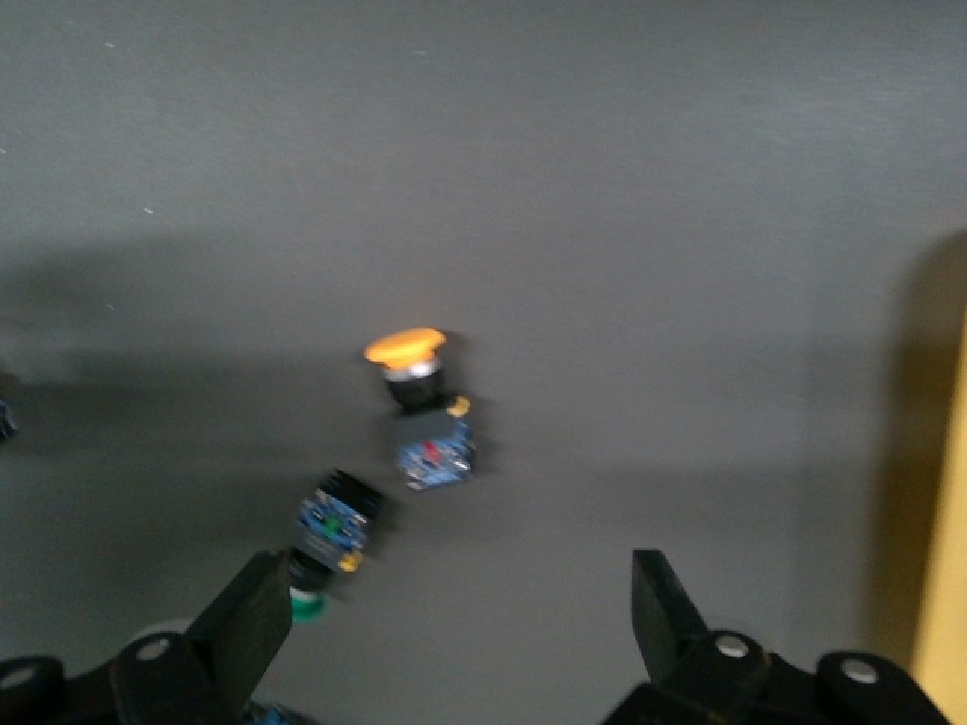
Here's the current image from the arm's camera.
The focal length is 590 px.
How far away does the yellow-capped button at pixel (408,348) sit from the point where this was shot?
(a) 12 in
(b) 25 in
a

